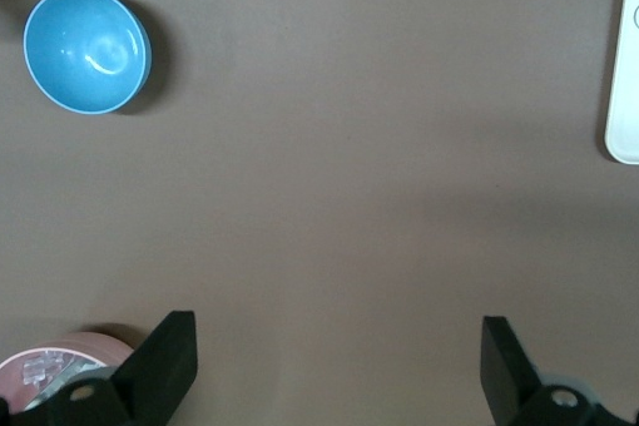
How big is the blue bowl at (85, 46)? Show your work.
Actual size: about 13.4 cm
Edge pixels: (43, 92), (127, 8)
Size in pixels = sqrt((127 - 43)^2 + (92 - 8)^2) = 119 px
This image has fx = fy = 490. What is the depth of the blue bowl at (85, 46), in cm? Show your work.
Depth = focal length * actual size / size in pixels = 490 * 13.4 / 119 = 55.2 cm
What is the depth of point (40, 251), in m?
0.623
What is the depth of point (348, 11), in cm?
56.1
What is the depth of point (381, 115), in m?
0.583
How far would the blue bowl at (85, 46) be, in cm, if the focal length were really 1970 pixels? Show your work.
Depth = focal length * actual size / size in pixels = 1970 * 13.4 / 119 = 221.8 cm
